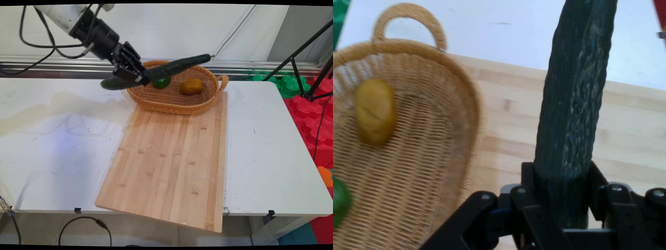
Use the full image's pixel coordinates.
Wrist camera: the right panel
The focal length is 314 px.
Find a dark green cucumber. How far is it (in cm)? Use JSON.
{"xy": [573, 104], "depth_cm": 15.2}
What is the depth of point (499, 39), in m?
0.561
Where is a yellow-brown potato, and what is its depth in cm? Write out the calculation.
Pixel: (374, 111)
Opposite edges: (371, 78), (379, 145)
Size in the image = √((379 − 371)² + (145 − 78)²) = 67 px
Real size ≈ 9.0 cm
Distance = focal length × real size / size in the image = 314 × 9.0 / 67 = 42.2 cm
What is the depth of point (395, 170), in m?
0.429
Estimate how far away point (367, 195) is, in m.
0.412
